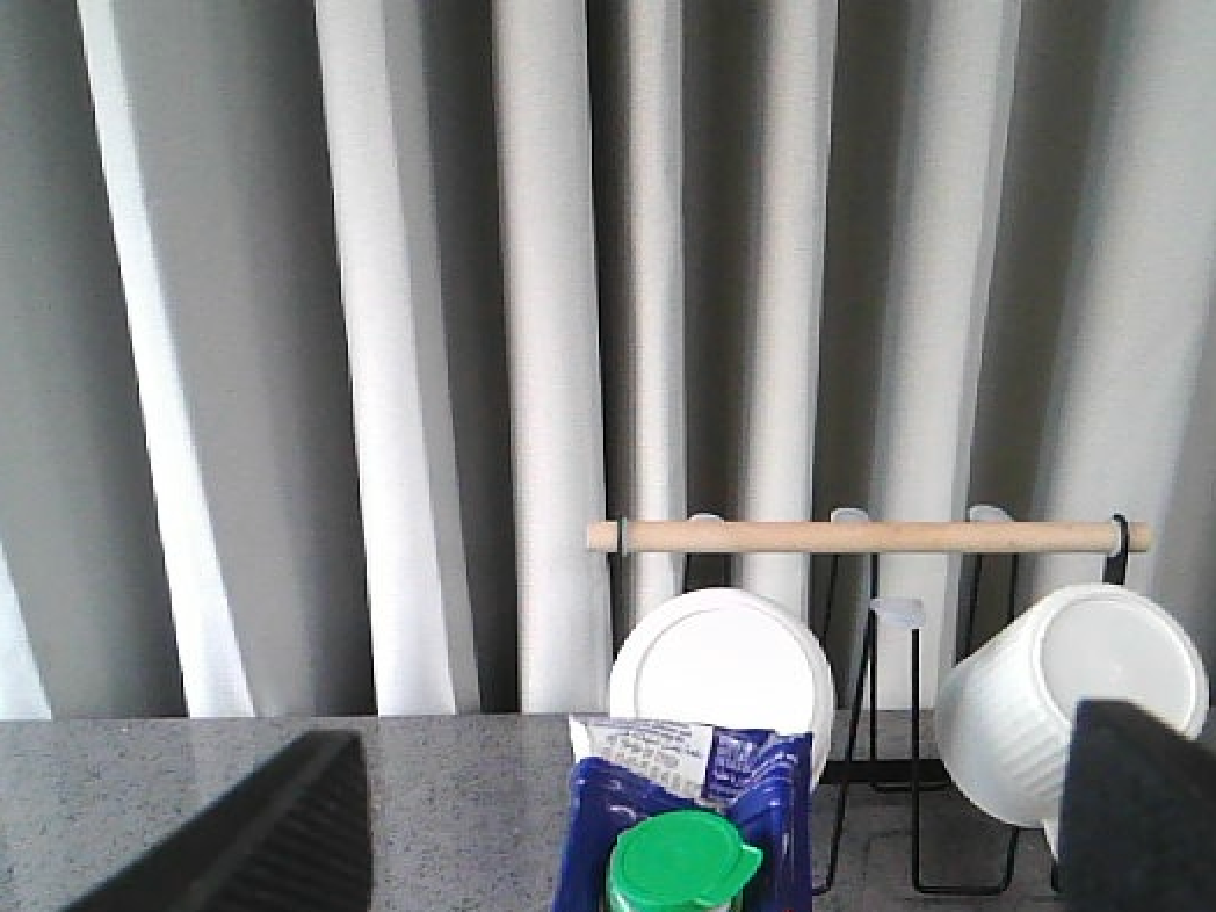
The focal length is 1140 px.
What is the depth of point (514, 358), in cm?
60.6
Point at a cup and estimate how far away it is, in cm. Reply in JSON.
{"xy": [1096, 639], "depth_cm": 44.9}
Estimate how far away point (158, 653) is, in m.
0.69
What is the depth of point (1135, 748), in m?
0.09
